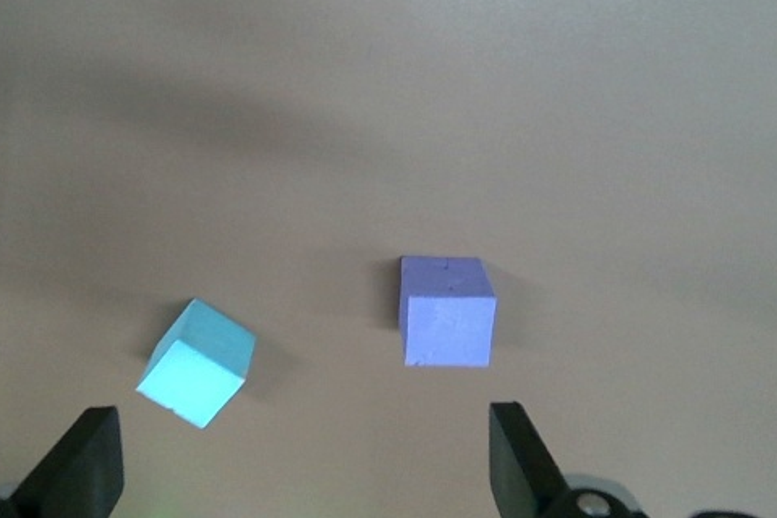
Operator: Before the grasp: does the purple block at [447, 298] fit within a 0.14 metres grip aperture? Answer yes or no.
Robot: Yes.
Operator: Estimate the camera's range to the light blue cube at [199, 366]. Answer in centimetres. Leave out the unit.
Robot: 46.4
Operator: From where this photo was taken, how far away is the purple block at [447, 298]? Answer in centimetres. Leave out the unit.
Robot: 44.0
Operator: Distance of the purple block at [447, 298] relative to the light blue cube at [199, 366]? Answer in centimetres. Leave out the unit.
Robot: 18.9
